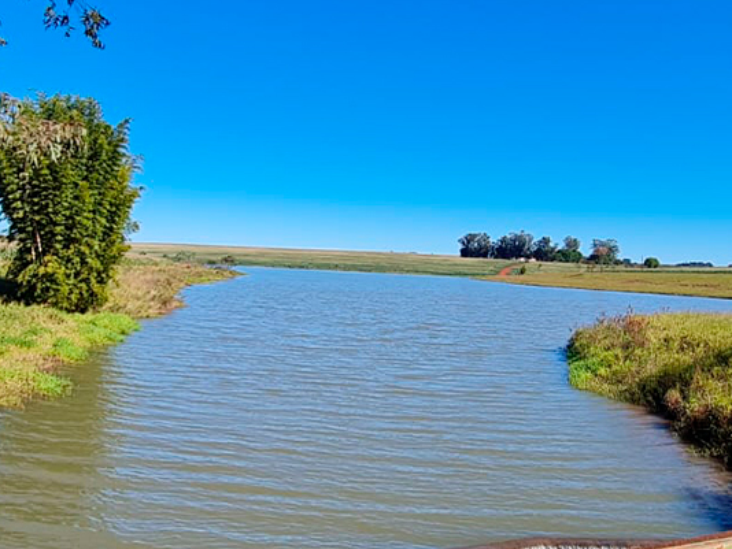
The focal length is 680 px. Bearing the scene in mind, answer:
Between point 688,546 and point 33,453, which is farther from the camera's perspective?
point 33,453

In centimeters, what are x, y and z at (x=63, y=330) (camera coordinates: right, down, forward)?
(-1002, 185, 2292)

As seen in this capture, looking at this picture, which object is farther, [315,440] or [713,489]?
[315,440]

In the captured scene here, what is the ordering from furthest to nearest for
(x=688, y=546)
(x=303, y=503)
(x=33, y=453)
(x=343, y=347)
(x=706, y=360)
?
1. (x=343, y=347)
2. (x=706, y=360)
3. (x=33, y=453)
4. (x=303, y=503)
5. (x=688, y=546)

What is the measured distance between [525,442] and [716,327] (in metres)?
13.0

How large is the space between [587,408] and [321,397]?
21.4ft

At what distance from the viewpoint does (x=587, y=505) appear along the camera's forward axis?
1036 cm

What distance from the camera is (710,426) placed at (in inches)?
529

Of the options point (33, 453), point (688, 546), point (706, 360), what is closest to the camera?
point (688, 546)

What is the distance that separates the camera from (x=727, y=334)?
21.0m

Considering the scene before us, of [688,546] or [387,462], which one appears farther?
[387,462]

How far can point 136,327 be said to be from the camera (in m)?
28.8

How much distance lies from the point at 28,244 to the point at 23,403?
45.8ft

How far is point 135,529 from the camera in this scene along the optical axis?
29.2ft

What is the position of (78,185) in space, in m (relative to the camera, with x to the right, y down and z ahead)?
(-11.28, -3.52, 26.91)

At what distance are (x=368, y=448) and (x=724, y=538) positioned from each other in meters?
9.87

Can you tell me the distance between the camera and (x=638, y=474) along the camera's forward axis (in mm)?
11830

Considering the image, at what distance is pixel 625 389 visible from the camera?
18288mm

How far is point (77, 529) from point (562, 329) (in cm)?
3032

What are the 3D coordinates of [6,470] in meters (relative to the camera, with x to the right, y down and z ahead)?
(-5.58, 3.03, 10.84)

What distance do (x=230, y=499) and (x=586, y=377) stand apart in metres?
13.2

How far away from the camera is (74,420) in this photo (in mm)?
13904

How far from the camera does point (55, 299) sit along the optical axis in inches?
1045
